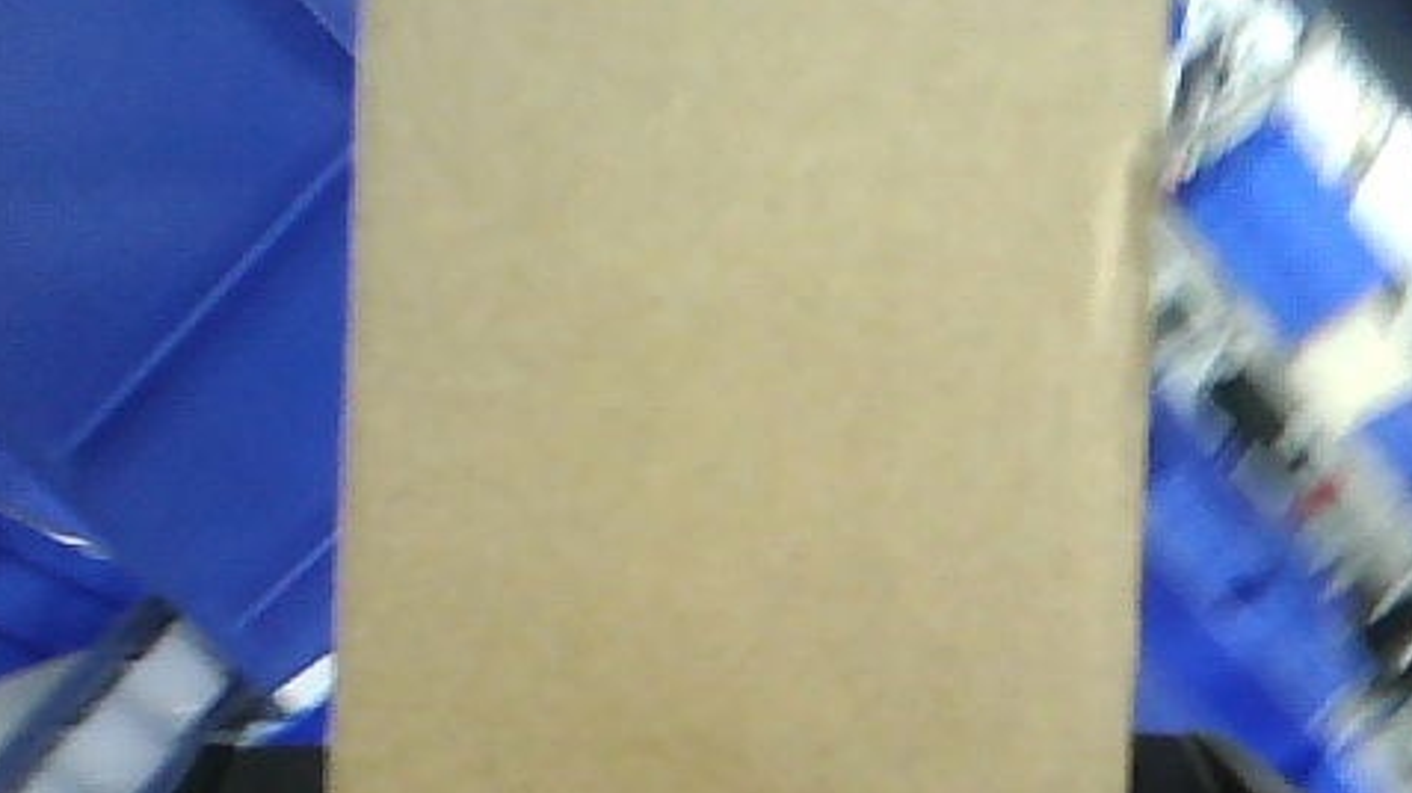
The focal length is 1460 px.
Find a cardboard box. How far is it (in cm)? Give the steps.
Pixel: (738, 457)
Edge pixels: (346, 466), (1142, 502)
Span in pixels = sqrt((1142 - 346)**2 + (502 - 466)**2) = 797 px
Real span ~ 5.0 cm
Distance = focal length * real span / span in pixels = 1460 * 5.0 / 797 = 9.2 cm
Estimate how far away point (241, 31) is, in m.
0.380
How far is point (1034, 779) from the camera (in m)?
0.088
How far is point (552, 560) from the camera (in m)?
0.090
